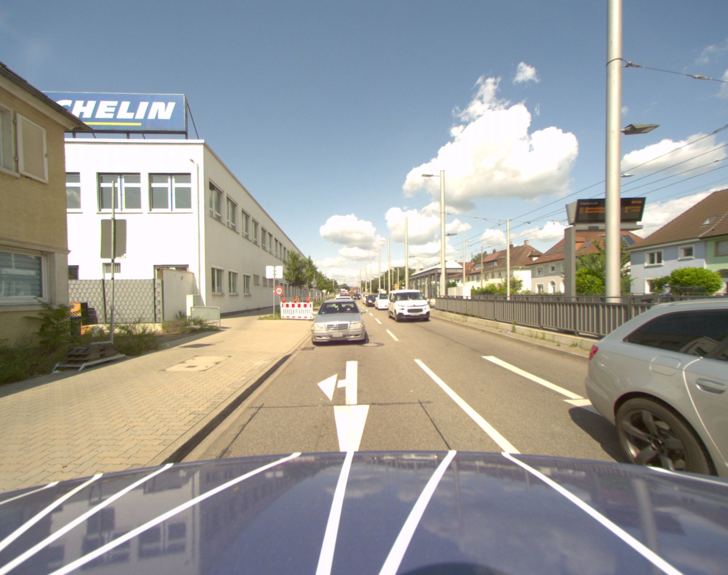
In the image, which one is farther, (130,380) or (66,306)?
(66,306)

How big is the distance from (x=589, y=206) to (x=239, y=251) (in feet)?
68.4

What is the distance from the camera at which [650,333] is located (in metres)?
2.64

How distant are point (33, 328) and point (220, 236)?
13.1 metres

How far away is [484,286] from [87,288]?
226ft

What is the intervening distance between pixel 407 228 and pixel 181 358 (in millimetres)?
26024

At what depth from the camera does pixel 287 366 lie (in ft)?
24.2

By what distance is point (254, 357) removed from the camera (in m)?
7.98

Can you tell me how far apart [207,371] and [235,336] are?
5.64 meters

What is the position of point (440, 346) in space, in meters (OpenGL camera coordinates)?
(2.34, -1.86, -9.39)

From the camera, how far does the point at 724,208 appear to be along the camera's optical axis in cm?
2940

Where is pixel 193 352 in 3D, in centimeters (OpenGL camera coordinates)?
(-496, -188, -842)

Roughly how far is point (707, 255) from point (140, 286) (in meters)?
43.2

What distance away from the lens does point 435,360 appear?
7597 mm

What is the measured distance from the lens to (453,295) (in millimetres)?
16680

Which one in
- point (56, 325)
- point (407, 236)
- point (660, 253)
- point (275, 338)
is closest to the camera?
point (56, 325)

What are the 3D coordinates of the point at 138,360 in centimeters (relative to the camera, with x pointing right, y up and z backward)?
(-553, -179, -705)

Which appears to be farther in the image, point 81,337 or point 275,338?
point 275,338

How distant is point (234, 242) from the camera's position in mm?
21316

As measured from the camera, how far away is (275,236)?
35393mm

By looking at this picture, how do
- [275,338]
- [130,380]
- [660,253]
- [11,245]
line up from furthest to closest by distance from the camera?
[660,253] > [275,338] > [11,245] > [130,380]

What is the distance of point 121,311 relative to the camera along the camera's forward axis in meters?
13.3

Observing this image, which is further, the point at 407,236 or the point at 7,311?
the point at 407,236
